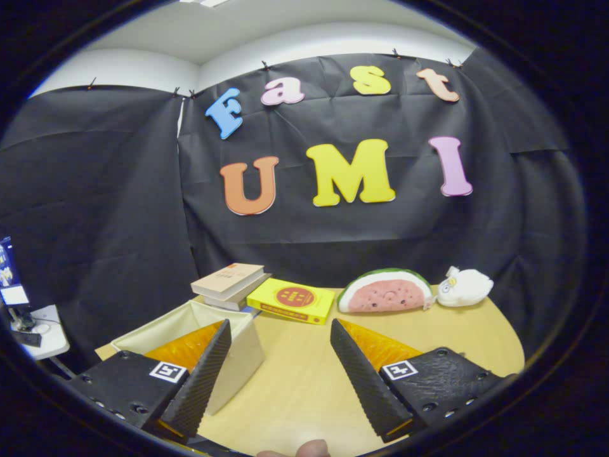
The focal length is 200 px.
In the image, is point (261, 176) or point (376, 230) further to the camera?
point (261, 176)

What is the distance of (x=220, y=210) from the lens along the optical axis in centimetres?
106.3

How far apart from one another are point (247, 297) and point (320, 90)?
43.61 inches

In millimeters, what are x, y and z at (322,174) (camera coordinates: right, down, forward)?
(84, -274, 885)

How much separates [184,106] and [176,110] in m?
0.078

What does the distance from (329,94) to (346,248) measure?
2.840 ft

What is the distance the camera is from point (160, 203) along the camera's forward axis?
95.0cm

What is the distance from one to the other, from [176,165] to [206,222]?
47.3cm

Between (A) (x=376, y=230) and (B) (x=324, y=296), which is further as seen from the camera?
(A) (x=376, y=230)

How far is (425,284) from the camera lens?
0.536 meters

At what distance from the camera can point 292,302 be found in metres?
0.612

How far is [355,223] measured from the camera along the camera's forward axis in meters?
0.877

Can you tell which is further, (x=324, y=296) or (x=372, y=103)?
(x=372, y=103)

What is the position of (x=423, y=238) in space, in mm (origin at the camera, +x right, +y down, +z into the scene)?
(534, 47, 802)

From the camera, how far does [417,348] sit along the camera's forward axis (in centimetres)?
35.8

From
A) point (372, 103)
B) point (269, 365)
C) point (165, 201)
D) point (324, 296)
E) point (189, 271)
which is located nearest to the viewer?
point (269, 365)

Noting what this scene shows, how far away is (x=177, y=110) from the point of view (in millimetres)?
949

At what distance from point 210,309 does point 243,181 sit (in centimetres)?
78.7

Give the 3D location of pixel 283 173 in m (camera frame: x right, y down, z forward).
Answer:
(-0.094, -0.298, 0.934)

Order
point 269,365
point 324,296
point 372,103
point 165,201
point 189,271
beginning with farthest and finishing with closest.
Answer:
point 189,271
point 165,201
point 372,103
point 324,296
point 269,365

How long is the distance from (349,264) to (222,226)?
2.325 ft

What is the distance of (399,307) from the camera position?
0.550 meters

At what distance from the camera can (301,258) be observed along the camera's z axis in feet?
3.165
